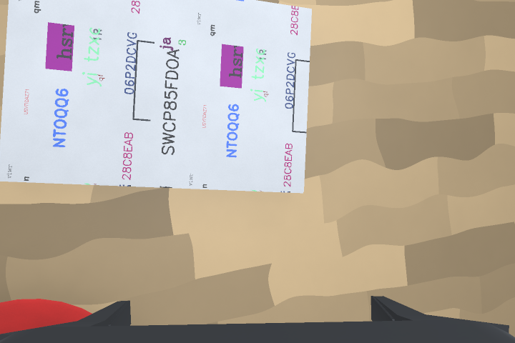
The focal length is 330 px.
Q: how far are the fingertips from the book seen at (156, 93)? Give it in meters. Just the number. 0.158
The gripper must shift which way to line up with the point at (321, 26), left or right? right
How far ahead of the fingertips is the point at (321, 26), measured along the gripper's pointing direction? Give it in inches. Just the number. 5.9
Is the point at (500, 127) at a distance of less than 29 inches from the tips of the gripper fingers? yes
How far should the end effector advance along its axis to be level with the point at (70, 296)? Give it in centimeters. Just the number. 9.8
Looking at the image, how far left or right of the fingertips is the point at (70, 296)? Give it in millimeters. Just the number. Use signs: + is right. -130
